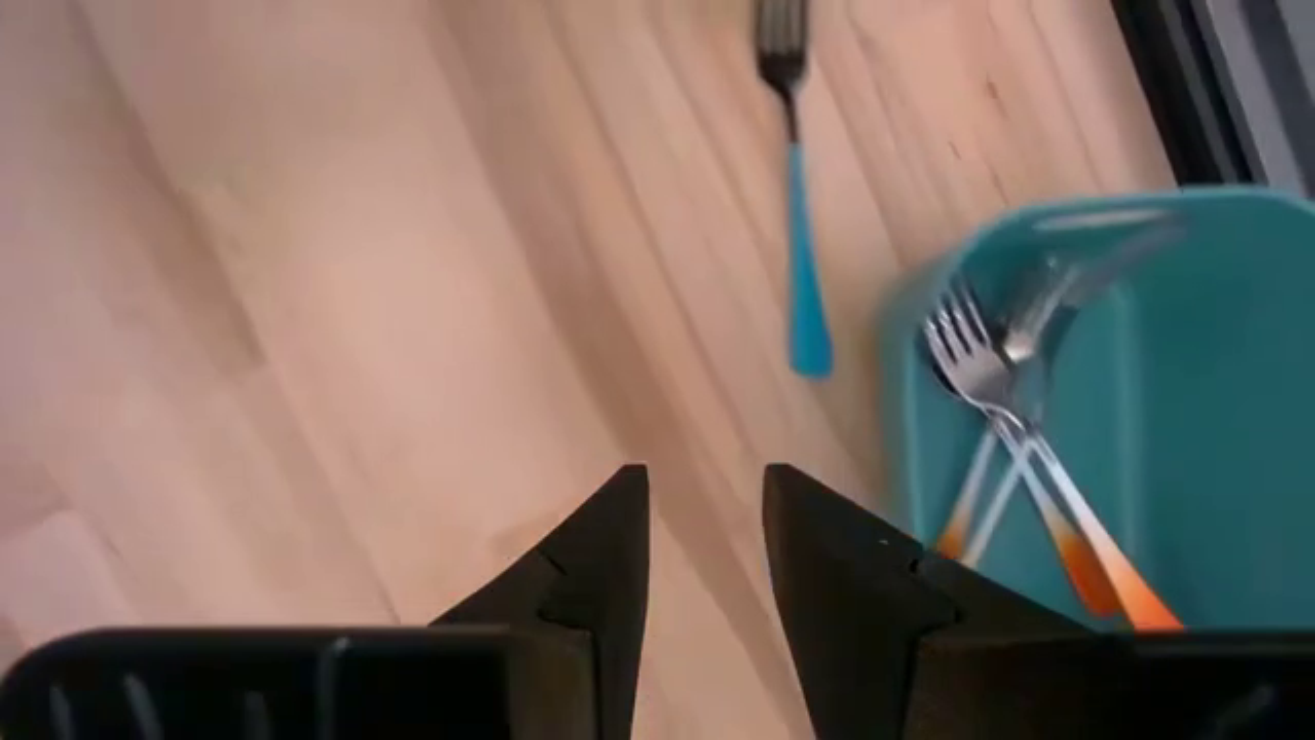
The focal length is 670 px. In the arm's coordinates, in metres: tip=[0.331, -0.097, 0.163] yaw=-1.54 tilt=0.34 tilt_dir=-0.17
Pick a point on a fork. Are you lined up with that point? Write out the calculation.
Fork: pixel (806, 329)
Going straight down, the gripper lands at: (650, 409)
Gap right in the picture ≈ 0.065 m
Gap up in the picture ≈ 0.034 m
Picture right, in the arm's axes = (cos(yaw), sin(yaw)) = (cos(-1.54), sin(-1.54)) = (0.031, -1.000)
Picture up, in the arm's axes = (-sin(yaw), cos(yaw)) = (1.000, 0.031)
Move = gap right × picture right + gap up × picture up = 0.065 × (0.031, -1.000) + 0.034 × (1.000, 0.031) = (0.036, -0.064) m
Goal = tip + move = (0.331, -0.097) + (0.036, -0.064) = (0.367, -0.161) m
Distance to move = √(0.036² + (-0.064)²) = 0.073 m
Lined up (within 0.02 m)? 0.073 ≥ 0.02, so no
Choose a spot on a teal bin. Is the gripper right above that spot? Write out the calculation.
Teal bin: pixel (1180, 408)
Going straight down, the gripper lands at: (650, 409)
Gap right in the picture ≈ 0.222 m
Gap up in the picture ≈ 0.001 m
Picture right, in the arm's axes = (cos(yaw), sin(yaw)) = (cos(-1.54), sin(-1.54)) = (0.031, -1.000)
Picture up, in the arm's axes = (-sin(yaw), cos(yaw)) = (1.000, 0.031)
Move = gap right × picture right + gap up × picture up = 0.222 × (0.031, -1.000) + 0.001 × (1.000, 0.031) = (0.008, -0.222) m
Goal = tip + move = (0.331, -0.097) + (0.008, -0.222) = (0.339, -0.319) m
Distance to move = √(0.008² + (-0.222)²) = 0.222 m
Lined up (within 0.02 m)? 0.222 ≥ 0.02, so no
